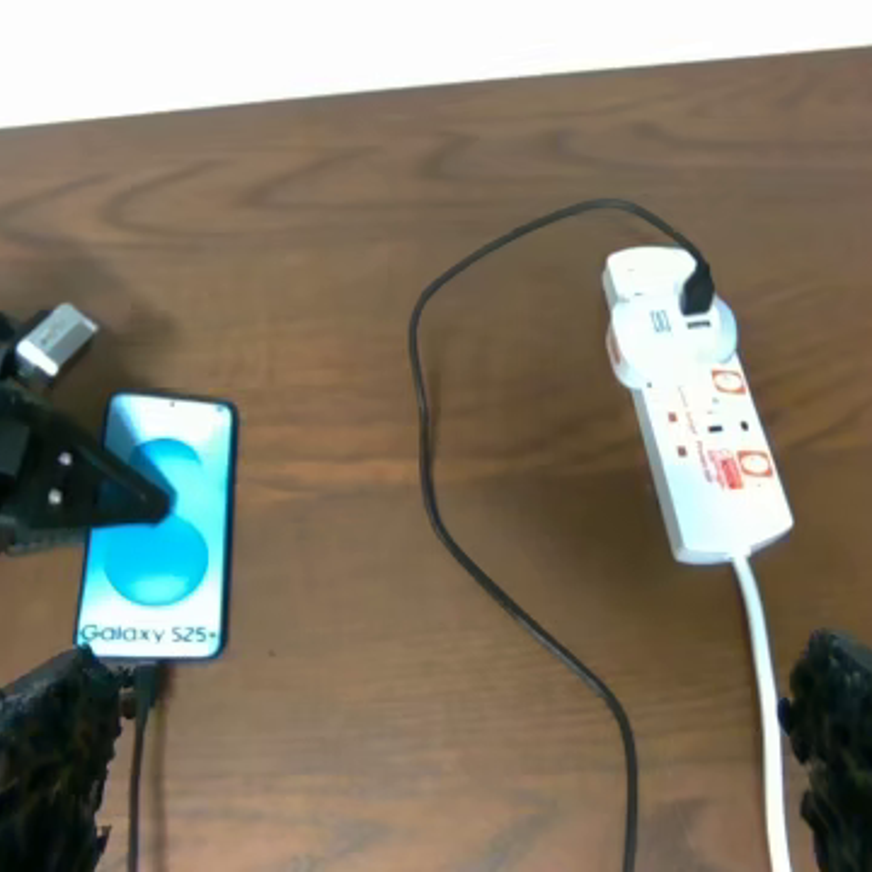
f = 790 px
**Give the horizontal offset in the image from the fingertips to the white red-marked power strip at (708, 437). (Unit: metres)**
Right 0.151 metres.

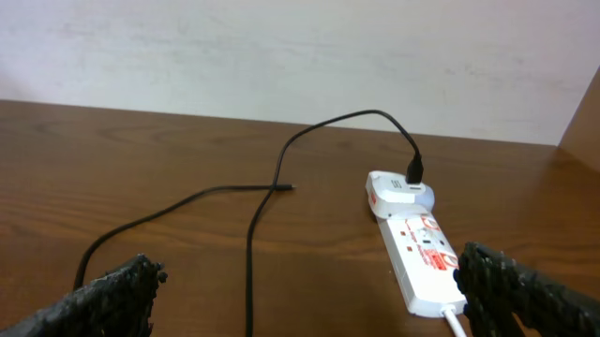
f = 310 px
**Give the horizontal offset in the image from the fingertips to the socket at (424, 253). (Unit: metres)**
Right 0.122 metres.

